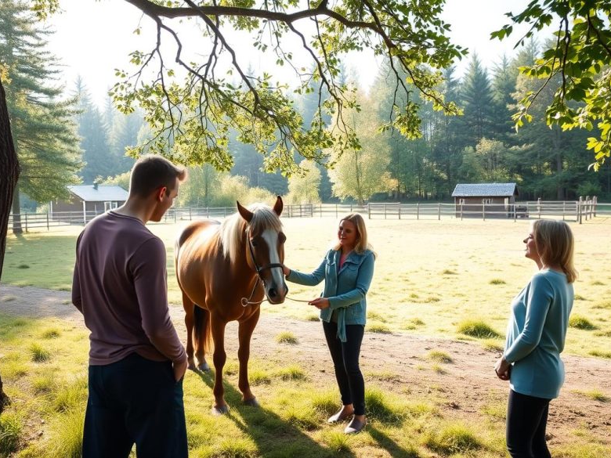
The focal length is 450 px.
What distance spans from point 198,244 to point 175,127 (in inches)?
139

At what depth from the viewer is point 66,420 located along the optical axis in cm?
334

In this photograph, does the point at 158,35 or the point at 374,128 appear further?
the point at 374,128

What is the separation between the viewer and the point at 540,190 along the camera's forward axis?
50.0 metres

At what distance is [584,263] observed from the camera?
11.9m

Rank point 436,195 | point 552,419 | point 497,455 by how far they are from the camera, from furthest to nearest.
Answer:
point 436,195 > point 552,419 > point 497,455

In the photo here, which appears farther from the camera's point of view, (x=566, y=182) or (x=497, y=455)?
(x=566, y=182)

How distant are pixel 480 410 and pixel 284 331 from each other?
9.83ft

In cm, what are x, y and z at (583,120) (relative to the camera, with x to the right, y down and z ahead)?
(306, -120, 492)

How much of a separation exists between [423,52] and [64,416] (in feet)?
18.4

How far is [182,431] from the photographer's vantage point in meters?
2.06

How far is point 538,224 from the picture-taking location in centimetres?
254

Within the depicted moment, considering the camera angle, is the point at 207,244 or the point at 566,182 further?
the point at 566,182

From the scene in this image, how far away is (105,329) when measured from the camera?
2.00 m

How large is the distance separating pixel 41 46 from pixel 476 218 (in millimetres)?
30134

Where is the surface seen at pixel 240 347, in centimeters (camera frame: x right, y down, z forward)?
(-60, 110, 417)

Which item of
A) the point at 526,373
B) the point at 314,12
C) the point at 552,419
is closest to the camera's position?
the point at 526,373

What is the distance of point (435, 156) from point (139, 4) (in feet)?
183

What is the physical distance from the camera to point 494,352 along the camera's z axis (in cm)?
549

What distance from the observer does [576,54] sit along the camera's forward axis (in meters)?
3.89

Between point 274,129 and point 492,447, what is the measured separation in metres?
5.71

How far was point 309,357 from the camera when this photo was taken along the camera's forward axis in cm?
532

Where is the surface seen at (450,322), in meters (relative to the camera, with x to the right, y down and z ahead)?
(2.21, 1.43, 6.82)
